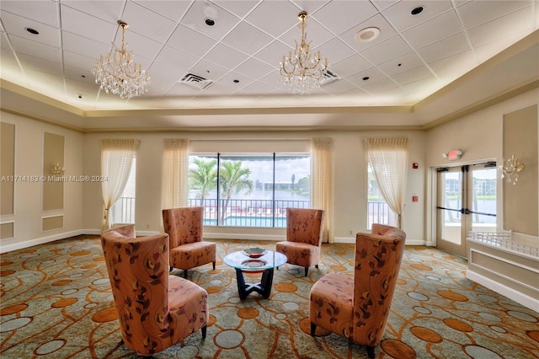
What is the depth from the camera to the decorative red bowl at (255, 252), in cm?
310.5
